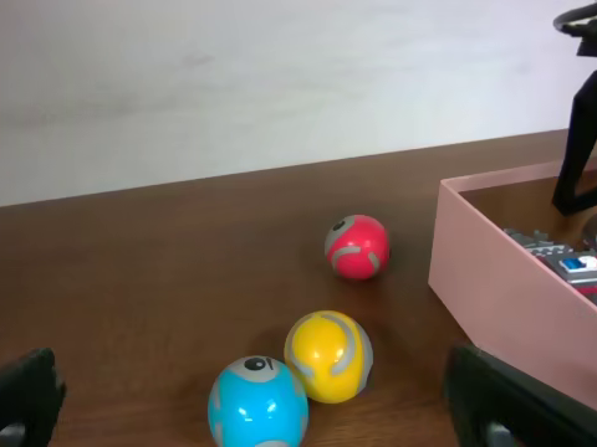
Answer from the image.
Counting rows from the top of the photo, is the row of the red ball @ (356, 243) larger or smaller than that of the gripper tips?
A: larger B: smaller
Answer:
B: smaller
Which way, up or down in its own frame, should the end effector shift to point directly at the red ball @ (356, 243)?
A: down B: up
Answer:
A: down
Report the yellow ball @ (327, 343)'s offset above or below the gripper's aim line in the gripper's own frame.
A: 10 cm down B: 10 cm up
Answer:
A: 10 cm down
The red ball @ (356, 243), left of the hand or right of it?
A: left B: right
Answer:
B: right
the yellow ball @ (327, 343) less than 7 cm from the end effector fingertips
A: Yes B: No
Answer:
B: No
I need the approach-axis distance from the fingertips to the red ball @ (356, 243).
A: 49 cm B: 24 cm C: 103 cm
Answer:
B: 24 cm
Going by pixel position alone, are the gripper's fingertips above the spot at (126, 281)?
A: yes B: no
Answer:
B: no
